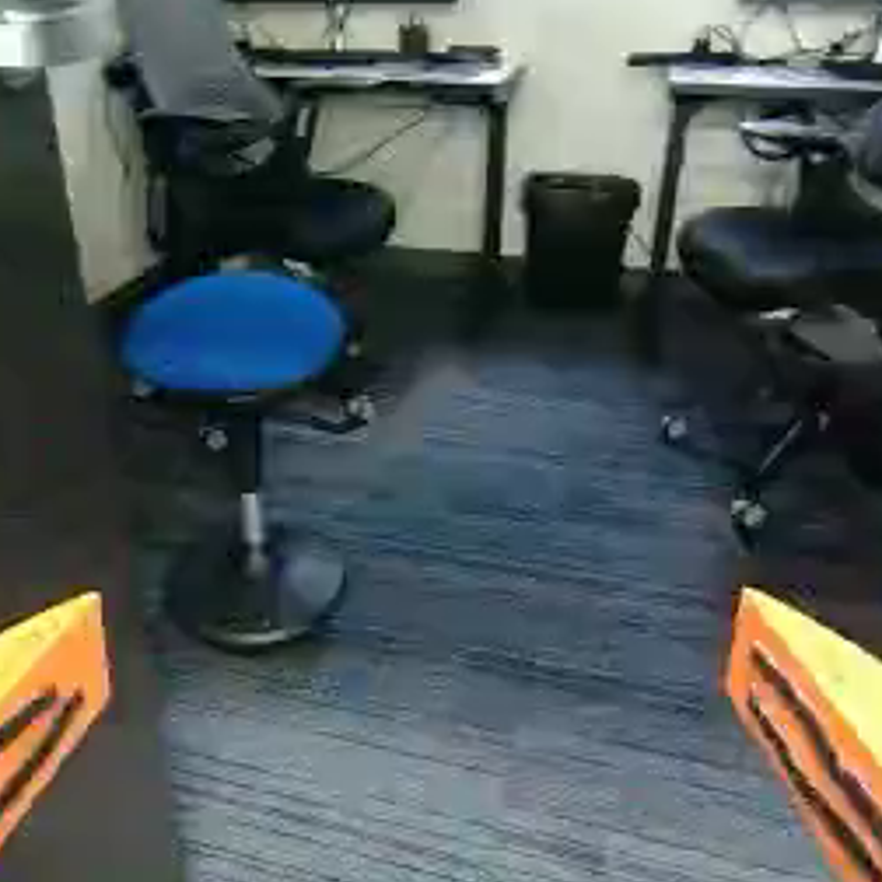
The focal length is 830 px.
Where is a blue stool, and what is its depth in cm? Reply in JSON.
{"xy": [232, 344], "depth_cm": 116.9}
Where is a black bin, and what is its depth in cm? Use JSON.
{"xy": [572, 211], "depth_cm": 258.4}
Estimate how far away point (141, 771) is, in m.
0.757
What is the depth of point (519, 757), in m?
1.214
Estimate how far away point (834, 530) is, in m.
1.689
